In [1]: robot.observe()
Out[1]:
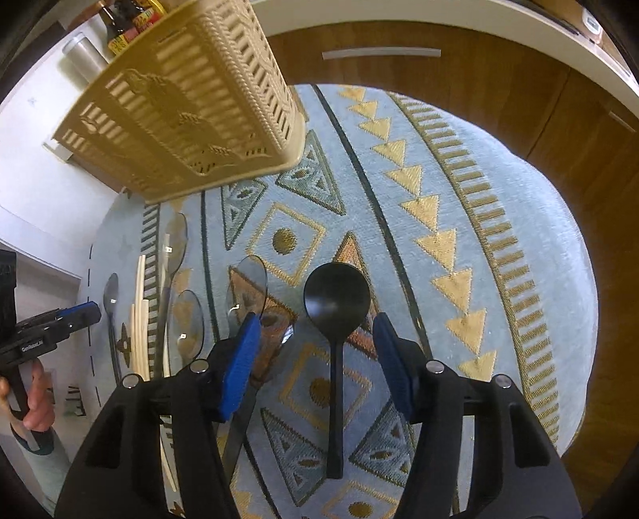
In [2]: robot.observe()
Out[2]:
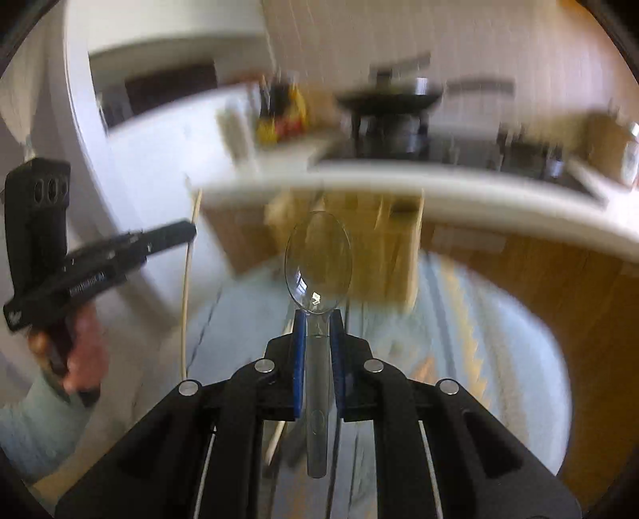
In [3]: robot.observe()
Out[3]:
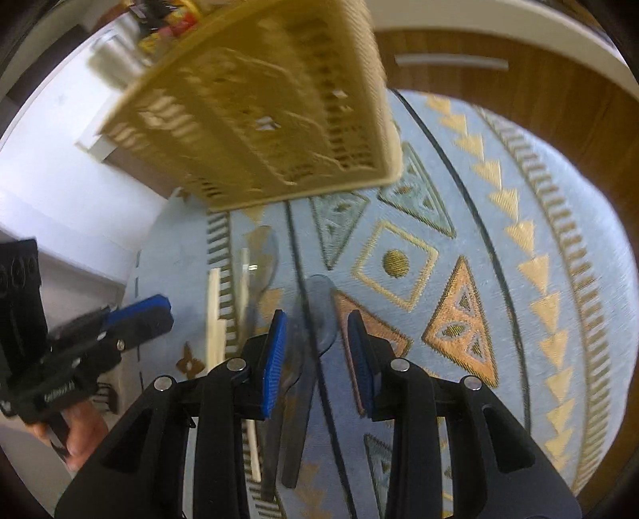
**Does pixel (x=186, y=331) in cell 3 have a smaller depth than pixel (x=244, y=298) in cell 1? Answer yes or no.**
No

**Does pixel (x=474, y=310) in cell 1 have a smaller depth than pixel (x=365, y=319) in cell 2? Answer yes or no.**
Yes

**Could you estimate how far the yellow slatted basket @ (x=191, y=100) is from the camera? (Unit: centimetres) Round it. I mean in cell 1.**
13

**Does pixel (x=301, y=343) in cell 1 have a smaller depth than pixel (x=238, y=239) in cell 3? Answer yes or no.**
Yes

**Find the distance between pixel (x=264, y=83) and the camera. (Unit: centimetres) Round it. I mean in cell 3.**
11

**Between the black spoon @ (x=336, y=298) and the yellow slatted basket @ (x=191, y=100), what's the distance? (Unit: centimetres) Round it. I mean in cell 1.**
16

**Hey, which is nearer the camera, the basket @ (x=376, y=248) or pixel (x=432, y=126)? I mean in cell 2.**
basket @ (x=376, y=248)

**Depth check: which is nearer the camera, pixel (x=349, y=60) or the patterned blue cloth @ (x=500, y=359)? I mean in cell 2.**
patterned blue cloth @ (x=500, y=359)

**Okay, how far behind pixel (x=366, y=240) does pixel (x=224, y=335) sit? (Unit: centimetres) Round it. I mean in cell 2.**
8

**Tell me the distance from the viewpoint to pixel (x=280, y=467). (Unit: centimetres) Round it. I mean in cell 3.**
16

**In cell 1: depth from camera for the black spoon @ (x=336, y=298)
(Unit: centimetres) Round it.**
14

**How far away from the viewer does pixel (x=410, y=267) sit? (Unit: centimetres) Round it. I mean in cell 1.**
17

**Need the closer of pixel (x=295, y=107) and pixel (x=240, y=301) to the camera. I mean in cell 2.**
pixel (x=240, y=301)

